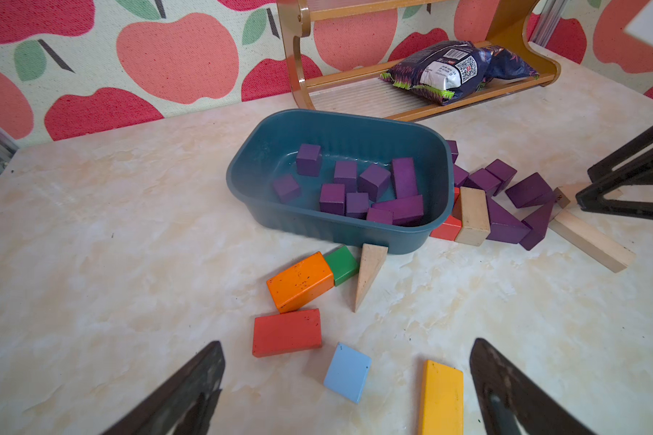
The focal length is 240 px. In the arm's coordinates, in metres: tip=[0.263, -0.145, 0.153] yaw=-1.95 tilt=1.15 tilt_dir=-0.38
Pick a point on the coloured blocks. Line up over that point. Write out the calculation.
Coloured blocks: pixel (299, 281)
Where the gripper would land: (345, 386)
Offset right in the picture: about -0.044 m
Offset up in the picture: about 0.077 m
Picture right, in the arm's axes = (cos(yaw), sin(yaw)) = (cos(-1.95), sin(-1.95)) = (-0.370, -0.929)
Picture up, in the arm's axes = (-sin(yaw), cos(yaw)) = (0.929, -0.370)
Move = offset right * picture right + offset up * picture up = -0.044 * (-0.370, -0.929) + 0.077 * (0.929, -0.370) = (0.088, 0.012) m
New position = tip + move = (0.263, -0.145) + (0.088, 0.012) = (0.351, -0.133) m
Length of the move = sqrt(0.088^2 + 0.012^2) = 0.089 m
Lined up before moving (within 0.02 m)? 0.089 >= 0.02, so no
